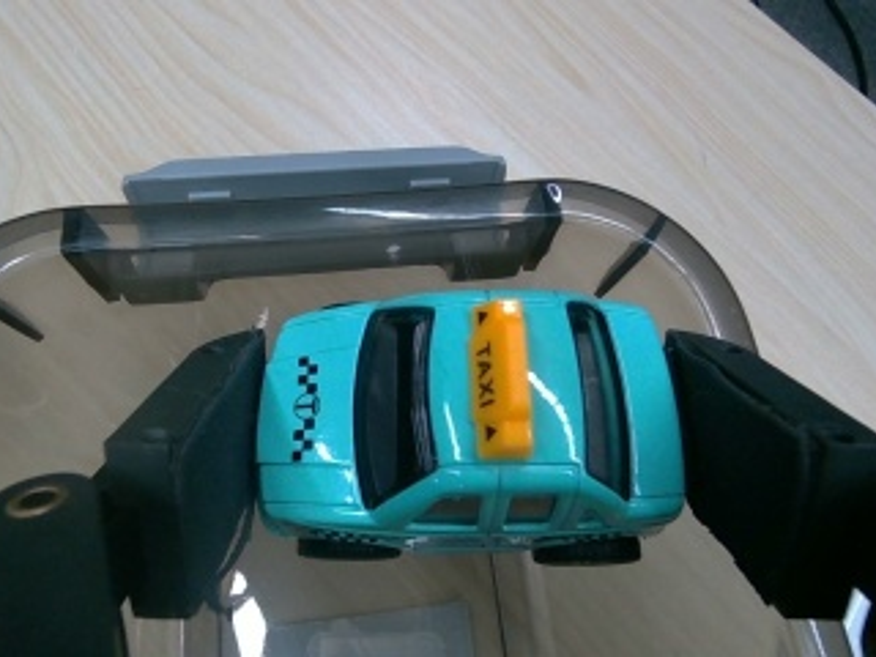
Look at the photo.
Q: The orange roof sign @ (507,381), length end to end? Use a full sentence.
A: Measured end to end, the orange roof sign @ (507,381) is approximately 2.0 cm.
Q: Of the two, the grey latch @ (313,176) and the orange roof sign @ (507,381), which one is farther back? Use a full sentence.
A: For the grey latch @ (313,176) versus the orange roof sign @ (507,381), the deeper object is the grey latch.
